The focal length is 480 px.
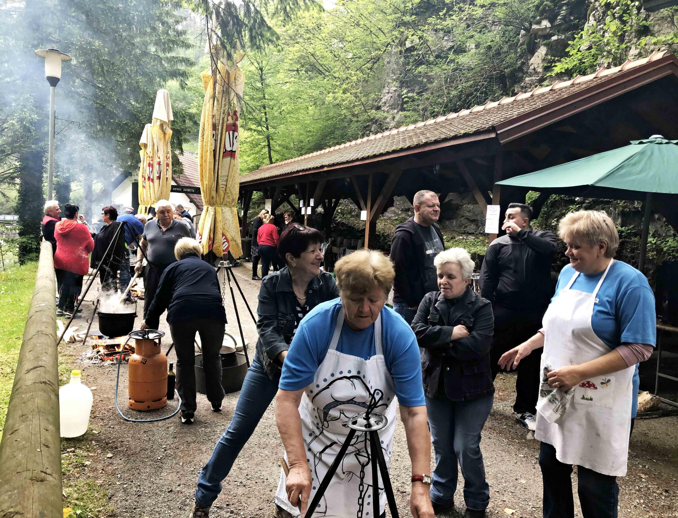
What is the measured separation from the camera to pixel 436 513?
3.08 meters

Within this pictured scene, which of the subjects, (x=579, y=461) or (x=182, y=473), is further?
(x=182, y=473)

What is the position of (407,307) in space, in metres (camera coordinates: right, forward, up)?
(0.66, 4.59, -0.47)

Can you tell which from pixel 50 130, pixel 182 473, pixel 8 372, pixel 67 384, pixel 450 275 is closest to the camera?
pixel 450 275

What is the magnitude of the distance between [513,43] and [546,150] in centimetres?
1318

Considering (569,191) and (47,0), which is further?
(47,0)

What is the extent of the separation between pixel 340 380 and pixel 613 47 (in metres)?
13.4

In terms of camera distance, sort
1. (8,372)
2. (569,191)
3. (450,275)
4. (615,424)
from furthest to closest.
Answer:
(569,191)
(8,372)
(450,275)
(615,424)

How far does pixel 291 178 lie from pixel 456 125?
6.76 metres

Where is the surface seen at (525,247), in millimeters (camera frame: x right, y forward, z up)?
(1817, 4664, 108)

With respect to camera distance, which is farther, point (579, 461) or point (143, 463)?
point (143, 463)

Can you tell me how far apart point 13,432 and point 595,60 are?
572 inches

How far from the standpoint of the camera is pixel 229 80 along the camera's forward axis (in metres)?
5.02

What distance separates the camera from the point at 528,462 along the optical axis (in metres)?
3.91

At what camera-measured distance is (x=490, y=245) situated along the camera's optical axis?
4.86 metres

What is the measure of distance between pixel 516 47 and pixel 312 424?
64.4ft

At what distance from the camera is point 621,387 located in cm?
227

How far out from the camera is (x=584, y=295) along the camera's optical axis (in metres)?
2.38

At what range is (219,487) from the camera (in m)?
2.83

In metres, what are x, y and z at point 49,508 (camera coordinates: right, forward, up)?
(-0.81, 1.34, -0.70)

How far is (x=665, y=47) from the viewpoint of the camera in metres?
10.6

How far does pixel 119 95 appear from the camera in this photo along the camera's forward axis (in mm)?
18906

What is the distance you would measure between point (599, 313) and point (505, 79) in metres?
18.3
